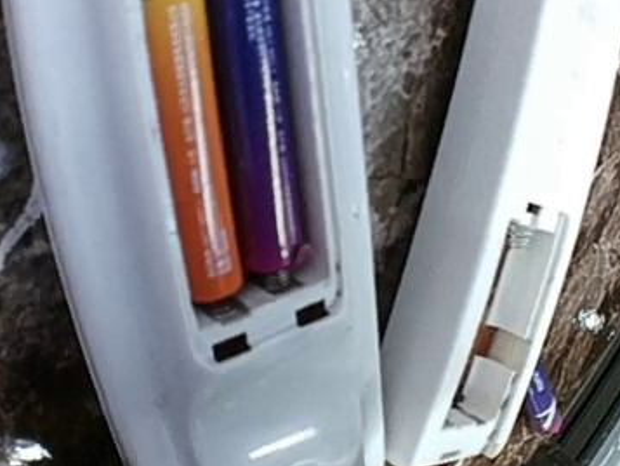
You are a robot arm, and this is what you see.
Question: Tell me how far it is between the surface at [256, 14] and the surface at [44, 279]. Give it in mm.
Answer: The distance separating the surface at [256, 14] and the surface at [44, 279] is roughly 50 millimetres.

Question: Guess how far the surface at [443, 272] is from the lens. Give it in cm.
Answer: The surface at [443, 272] has a depth from the camera of 11.3 centimetres.

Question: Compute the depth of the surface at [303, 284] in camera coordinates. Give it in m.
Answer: From the lens, the surface at [303, 284] is about 0.086 metres away.

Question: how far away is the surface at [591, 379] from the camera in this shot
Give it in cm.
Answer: The estimated depth of the surface at [591, 379] from the camera is 20.5 centimetres.

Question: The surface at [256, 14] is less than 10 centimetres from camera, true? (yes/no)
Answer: Yes

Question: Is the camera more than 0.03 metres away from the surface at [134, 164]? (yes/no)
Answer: Yes

